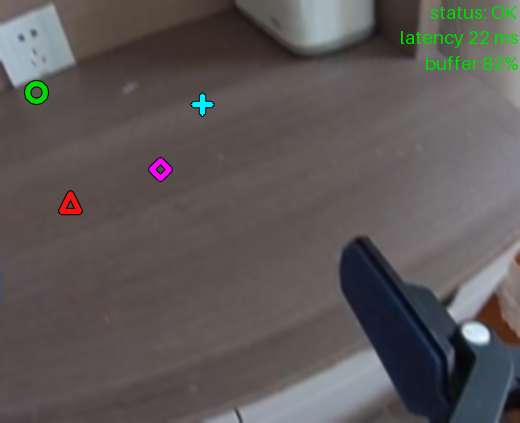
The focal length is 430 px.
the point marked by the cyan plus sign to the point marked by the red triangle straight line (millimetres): 153
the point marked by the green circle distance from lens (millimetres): 429
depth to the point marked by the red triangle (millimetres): 313
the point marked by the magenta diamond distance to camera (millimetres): 330
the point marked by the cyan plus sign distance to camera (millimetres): 383
